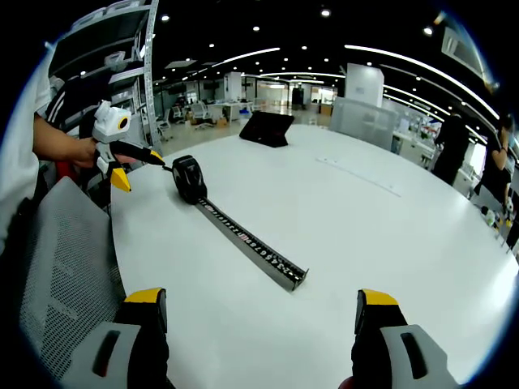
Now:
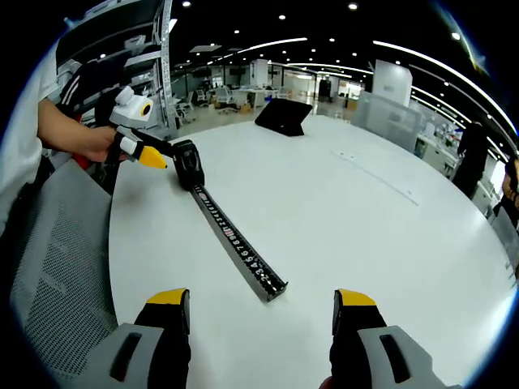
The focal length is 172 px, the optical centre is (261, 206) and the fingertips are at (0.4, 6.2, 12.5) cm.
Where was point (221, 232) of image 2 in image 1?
[237, 237]
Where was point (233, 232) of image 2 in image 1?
[247, 237]
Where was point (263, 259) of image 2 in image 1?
[281, 255]
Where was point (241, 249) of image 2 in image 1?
[259, 249]
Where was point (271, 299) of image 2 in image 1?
[296, 287]
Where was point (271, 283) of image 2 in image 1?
[293, 273]
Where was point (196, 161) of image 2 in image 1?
[199, 175]
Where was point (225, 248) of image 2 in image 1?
[242, 251]
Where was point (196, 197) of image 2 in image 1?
[202, 209]
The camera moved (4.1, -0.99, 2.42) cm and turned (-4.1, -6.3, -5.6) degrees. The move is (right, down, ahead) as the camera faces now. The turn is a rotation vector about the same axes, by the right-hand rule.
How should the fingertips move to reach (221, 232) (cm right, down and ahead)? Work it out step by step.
In image 1: (237, 237)
Lens distortion: small
Corrected for the turn = (237, 237) rotated by (4.1, 6.3, 5.6) degrees = (254, 223)
Parallax in x = 254 − 221 = 33 px
Pixels from centre = 254 − 261 = -7 px
Depth = (focal length × move right − pixels from centre × move ahead) / parallax = (172 × 4.1 − (-7) × 2.42) / 33 = (705.2 − (-16.94)) / 33 = 722.14 / 33 = 21.9 cm
Right of the camera = (x − centre x) × depth / focal length = (221 − 261) × 21.9 / 172 = -5.1 cm
Down from the camera = (y − centre y) × depth / focal length = (232 − 206) × 21.9 / 172 = 3.3 cm
Offset = (right, down, depth) − fingertips = (-5.1, 3.3, 21.9) − (0.4, 6.2, 12.5) = (-5.5, -2.9, 9.4) cm
Would closing now pinch that exact spot? no
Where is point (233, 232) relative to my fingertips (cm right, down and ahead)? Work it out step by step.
In image 1: (247, 237)
Lens distortion: small
Corrected for the turn = (247, 237) rotated by (4.1, 6.3, 5.6) degrees = (264, 224)
Parallax in x = 264 − 233 = 31 px
Pixels from centre = 264 − 261 = 3 px
Depth = (focal length × move right − pixels from centre × move ahead) / parallax = (172 × 4.1 − 3 × 2.42) / 31 = (705.2 − 7.26) / 31 = 697.94 / 31 = 22.5 cm
Right of the camera ≈ -3.8 cm
Down from the camera ≈ 3.5 cm
Offset = (right, down, depth) − fingertips = (-3.8, 3.5, 22.5) − (0.4, 6.2, 12.5) = (-4.2, -2.7, 10.0) cm
Would closing now pinch that exact spot? no
